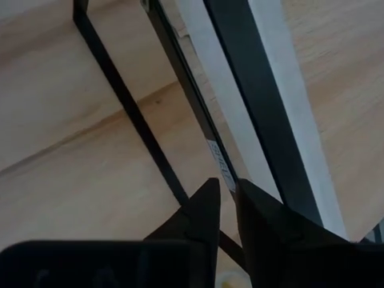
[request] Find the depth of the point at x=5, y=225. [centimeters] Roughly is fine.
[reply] approximately 21 centimeters
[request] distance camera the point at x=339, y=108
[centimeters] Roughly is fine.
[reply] approximately 35 centimeters
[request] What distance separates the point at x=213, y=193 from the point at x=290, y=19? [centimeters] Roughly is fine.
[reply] approximately 28 centimeters
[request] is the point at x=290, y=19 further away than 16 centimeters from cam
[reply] yes
